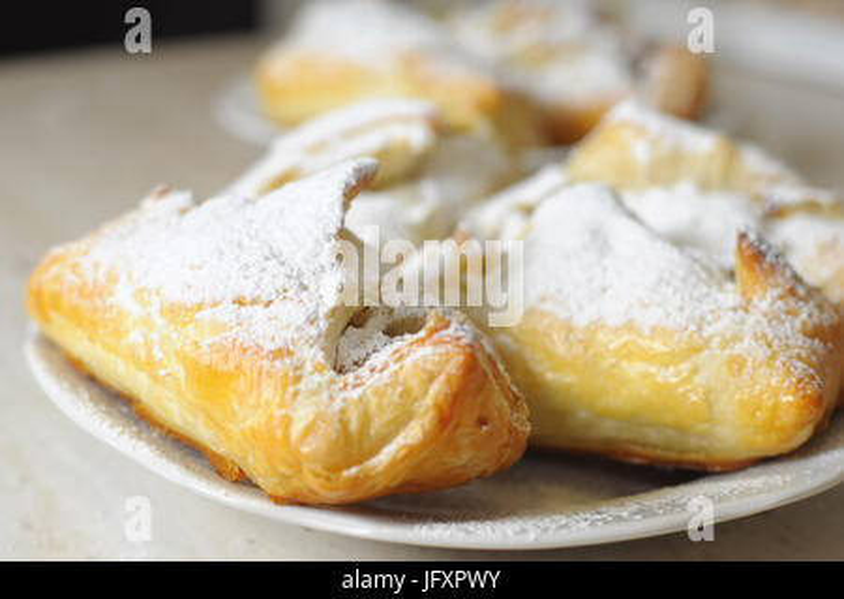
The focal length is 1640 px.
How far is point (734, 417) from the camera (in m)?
0.316
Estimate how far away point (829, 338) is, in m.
0.328
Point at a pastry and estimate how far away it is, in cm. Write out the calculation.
Pixel: (278, 348)
Endpoints: (53, 250), (522, 449)
Span in pixels = sqrt((522 - 53)^2 + (449 - 250)^2) = 509 px
Actual span: about 9.5 cm
Depth = focal length * actual span / span in pixels = 1640 * 9.5 / 509 = 30.6 cm
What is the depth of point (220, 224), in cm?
32.4
